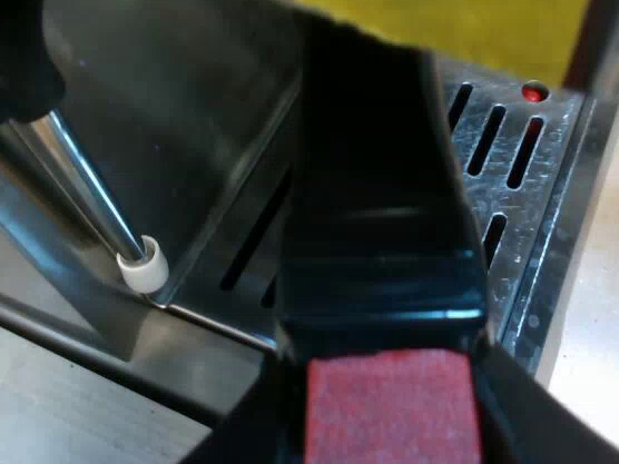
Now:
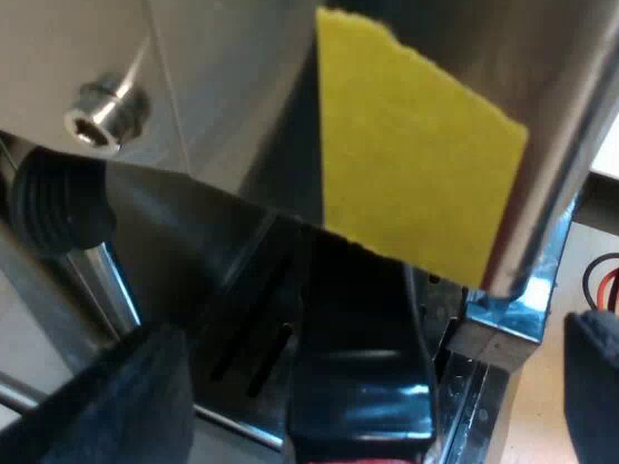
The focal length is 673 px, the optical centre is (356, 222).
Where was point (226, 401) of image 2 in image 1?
[239, 312]
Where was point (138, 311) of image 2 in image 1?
[124, 209]
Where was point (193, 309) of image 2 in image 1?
[198, 212]
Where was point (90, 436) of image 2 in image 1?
on the gripper
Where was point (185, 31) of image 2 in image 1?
out of view
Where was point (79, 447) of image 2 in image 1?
on the gripper
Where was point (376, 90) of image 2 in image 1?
out of view
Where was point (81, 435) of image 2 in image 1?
on the gripper
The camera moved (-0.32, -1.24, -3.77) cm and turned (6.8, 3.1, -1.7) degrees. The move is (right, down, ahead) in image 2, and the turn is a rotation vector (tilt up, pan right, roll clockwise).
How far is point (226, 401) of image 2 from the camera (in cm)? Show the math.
Same point in image 1: (239, 312)
Lens distortion: small
Without the rotation = (239, 312) rotated by (-6.8, -3.1, 1.7) degrees = (194, 392)
Disparity in x = 194 - 226 = -32 px
Pixels from centre = 194 - 356 = -162 px
Depth = (focal length · move right - pixels from centre · move ahead) / disparity = (673 · (-0.32) - (-162) · (-3.77)) / (-32) = (-215.36 - 610.74) / (-32) = -826.1 / (-32) = 25.8 cm
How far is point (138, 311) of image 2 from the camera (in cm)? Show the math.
Same point in image 1: (124, 209)
Lens distortion: small
Without the rotation = (124, 209) rotated by (-6.8, -3.1, 1.7) degrees = (81, 282)
Disparity in x = 81 - 138 = -57 px
Pixels from centre = 81 - 356 = -275 px
Depth = (focal length · move right - pixels from centre · move ahead) / disparity = (673 · (-0.32) - (-275) · (-3.77)) / (-57) = (-215.36 - 1036.75) / (-57) = -1252.11 / (-57) = 22.0 cm
